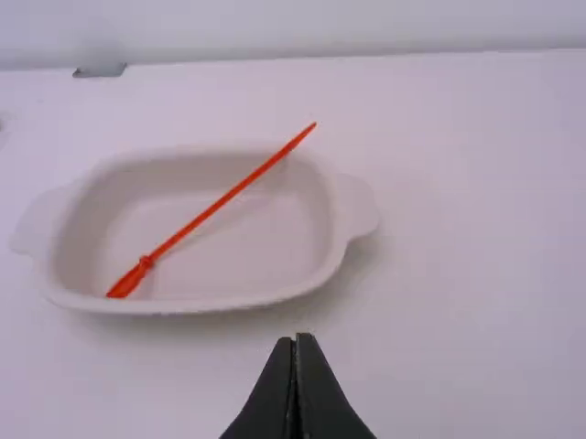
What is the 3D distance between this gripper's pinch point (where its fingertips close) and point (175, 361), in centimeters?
14.9

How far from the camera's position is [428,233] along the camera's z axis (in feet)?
0.91

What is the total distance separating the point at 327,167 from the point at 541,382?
190 mm

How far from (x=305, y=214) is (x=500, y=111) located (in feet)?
0.88

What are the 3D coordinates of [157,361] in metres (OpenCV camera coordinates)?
(-0.082, 0.084, 0.216)

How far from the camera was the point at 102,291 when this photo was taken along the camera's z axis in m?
0.24

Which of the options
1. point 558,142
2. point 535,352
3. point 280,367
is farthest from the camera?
point 558,142

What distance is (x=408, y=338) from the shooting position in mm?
222

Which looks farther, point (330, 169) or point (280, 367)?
point (330, 169)

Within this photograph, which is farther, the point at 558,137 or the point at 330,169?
the point at 558,137

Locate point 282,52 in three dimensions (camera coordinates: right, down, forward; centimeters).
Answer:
(-1.6, -23.6, 49.4)

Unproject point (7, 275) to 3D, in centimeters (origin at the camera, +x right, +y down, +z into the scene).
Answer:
(-20.9, 3.8, 25.9)

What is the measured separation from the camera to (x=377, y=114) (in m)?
0.39

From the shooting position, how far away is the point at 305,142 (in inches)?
14.08

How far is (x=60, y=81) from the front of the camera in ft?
1.50

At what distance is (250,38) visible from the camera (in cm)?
48.0

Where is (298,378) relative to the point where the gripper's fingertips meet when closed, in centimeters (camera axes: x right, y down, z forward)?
(0.0, -0.5, -2.5)

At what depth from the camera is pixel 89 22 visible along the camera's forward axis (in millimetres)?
458

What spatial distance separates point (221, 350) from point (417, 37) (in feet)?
1.56

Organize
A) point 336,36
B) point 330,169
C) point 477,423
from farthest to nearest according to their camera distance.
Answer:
point 336,36
point 330,169
point 477,423

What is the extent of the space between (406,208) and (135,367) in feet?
0.74

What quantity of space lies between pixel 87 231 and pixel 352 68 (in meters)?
0.37

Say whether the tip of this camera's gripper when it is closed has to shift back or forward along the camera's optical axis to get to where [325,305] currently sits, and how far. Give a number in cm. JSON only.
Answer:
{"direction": "forward", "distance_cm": 14.2}

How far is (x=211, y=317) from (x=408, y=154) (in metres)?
0.23

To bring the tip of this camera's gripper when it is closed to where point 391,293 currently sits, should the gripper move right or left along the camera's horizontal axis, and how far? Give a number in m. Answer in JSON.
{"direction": "right", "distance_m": 0.065}

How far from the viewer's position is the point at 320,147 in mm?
352
